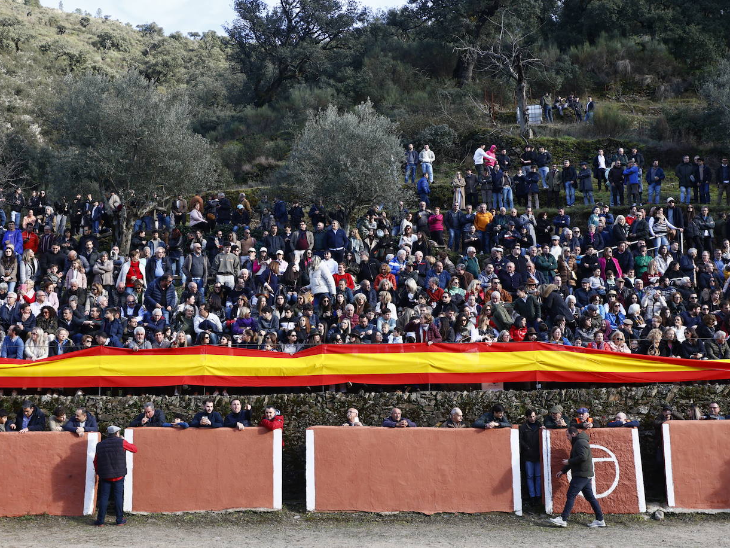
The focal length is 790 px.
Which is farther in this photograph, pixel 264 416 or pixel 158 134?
pixel 158 134

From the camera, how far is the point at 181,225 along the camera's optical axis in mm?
26434

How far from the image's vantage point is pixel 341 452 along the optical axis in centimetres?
1248

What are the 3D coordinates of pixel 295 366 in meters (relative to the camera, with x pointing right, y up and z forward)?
(-1.32, -1.74, 14.88)

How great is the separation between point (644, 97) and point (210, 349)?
3368cm

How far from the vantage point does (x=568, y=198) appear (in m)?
26.4

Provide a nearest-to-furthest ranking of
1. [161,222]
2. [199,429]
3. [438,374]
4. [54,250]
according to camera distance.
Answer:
[199,429]
[438,374]
[54,250]
[161,222]

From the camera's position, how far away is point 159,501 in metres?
12.2

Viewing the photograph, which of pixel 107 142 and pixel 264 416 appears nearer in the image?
pixel 264 416

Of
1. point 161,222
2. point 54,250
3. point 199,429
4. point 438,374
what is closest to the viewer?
point 199,429

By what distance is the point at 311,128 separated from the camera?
28121 mm

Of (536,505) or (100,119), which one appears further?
(100,119)

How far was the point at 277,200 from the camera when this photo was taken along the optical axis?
24300mm

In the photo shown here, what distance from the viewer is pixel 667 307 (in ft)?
58.7

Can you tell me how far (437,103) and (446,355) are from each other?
27.4 metres

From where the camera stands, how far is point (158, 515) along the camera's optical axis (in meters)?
12.1

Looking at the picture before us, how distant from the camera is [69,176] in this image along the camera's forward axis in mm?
27030

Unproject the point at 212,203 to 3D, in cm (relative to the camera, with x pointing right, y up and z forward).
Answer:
(-493, 227, 2553)

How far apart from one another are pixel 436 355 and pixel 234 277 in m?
6.60

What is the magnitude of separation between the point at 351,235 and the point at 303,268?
260 centimetres

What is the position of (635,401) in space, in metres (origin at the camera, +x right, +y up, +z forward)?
(4.96, -2.34, 14.53)

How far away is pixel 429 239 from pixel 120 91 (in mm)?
12671

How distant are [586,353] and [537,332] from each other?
76.7 inches
